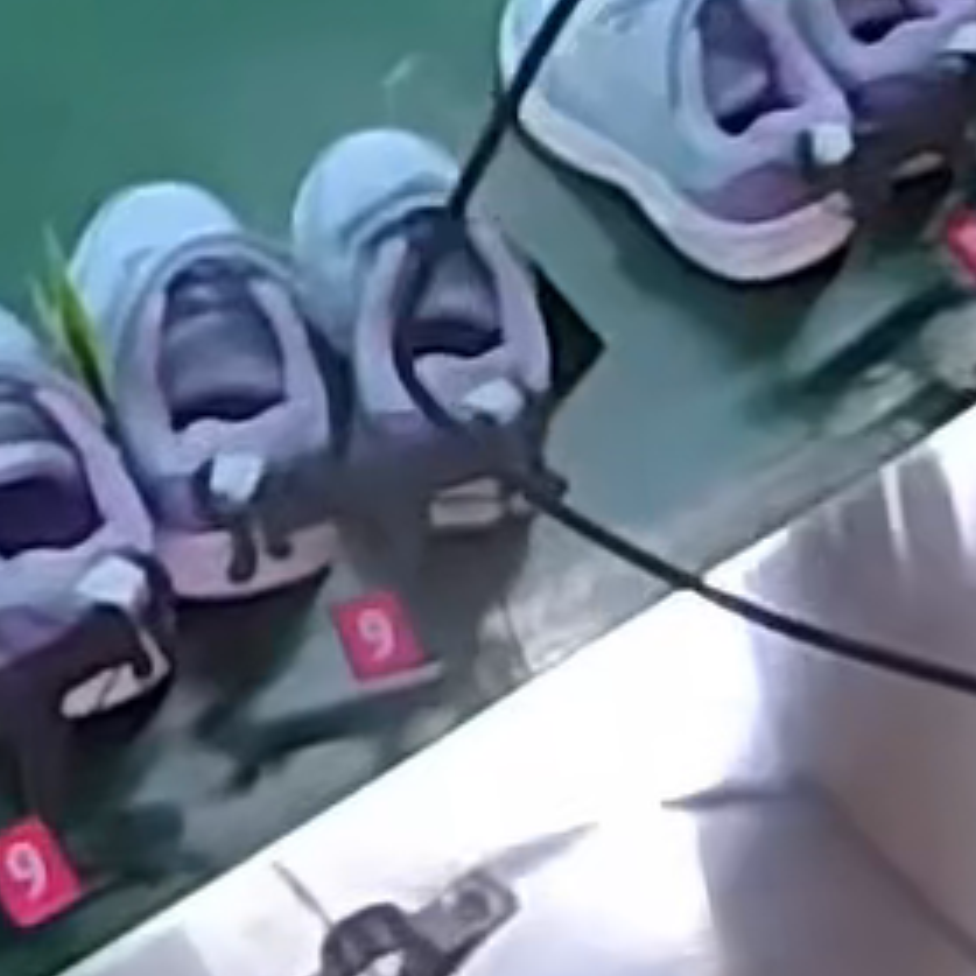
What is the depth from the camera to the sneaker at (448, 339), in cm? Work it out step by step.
Opposite edges: (362, 129), (493, 526)
Actual size across the line of sight ≈ 12.9 cm
Apparent size = √((493 − 362)² + (526 − 129)²) = 418 px
Focal length ≈ 2420 px
Depth = focal length × actual size ÷ apparent size = 2420 × 12.9 ÷ 418 = 74.7 cm
